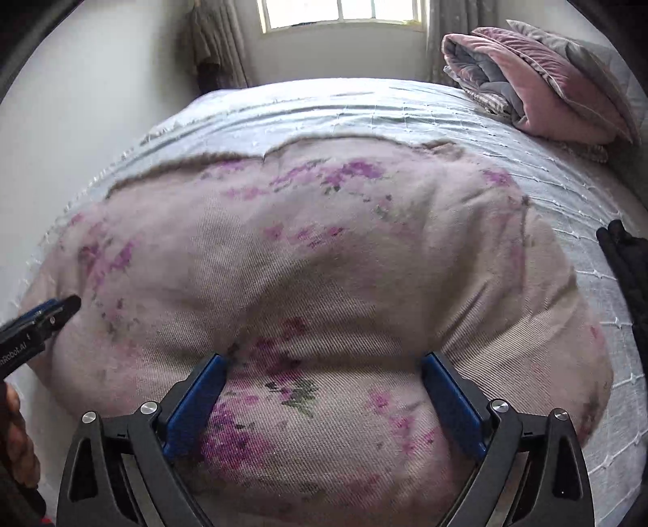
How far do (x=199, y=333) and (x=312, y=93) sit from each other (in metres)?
0.847

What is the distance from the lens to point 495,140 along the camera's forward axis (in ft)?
1.226

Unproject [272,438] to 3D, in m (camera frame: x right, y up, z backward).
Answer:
(-0.020, -0.059, -0.081)

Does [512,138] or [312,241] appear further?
[512,138]

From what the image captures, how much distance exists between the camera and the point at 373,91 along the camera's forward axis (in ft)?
2.142

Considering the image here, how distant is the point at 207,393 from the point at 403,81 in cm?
138.5

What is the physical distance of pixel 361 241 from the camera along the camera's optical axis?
0.413ft

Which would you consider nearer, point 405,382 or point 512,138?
point 405,382

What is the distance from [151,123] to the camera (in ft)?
4.208

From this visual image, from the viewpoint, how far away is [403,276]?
118 mm

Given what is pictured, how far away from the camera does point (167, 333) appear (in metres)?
0.113

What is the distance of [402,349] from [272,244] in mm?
85

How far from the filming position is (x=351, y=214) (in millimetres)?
137

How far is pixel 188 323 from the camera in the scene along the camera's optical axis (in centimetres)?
11.7

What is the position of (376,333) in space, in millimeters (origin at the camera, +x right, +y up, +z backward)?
(22, -22, -107)

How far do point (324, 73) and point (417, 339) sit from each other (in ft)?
8.431
